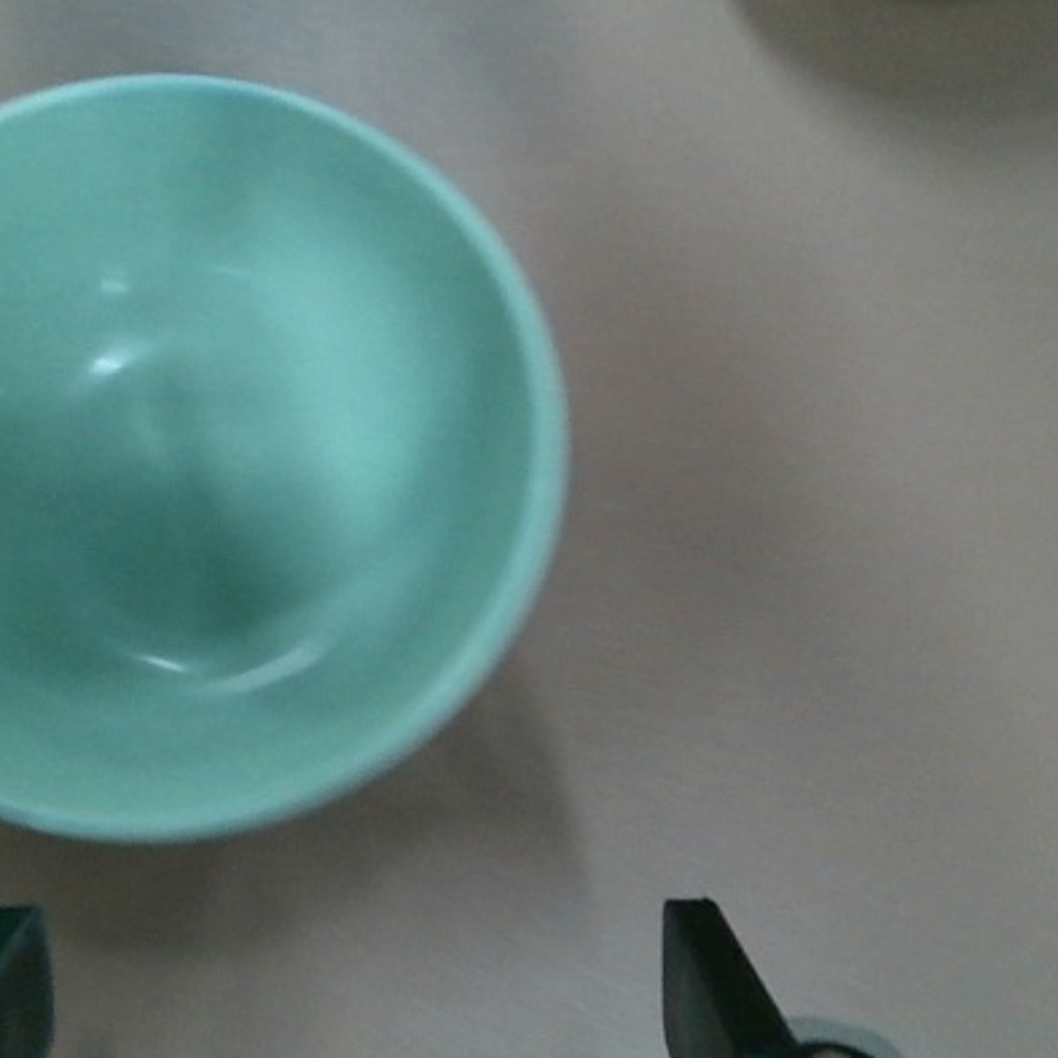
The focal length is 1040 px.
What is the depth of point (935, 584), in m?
0.237
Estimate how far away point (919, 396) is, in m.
0.248
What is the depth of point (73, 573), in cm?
21.1
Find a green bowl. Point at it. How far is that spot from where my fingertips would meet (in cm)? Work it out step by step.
Where the fingertips would meet: pixel (359, 916), depth ≈ 16.4 cm
Green bowl: pixel (149, 433), depth ≈ 21.9 cm
Ahead = object depth − fingertip depth = 21.9 − 16.4 = 5.5 cm
Right of the fingertips ≈ -4.8 cm
Down from the fingertips ≈ -8.2 cm
Distance = √(ahead² + right² + down²) = √(5.5² + (-4.8)² + (-8.2)²) = 11.0 cm
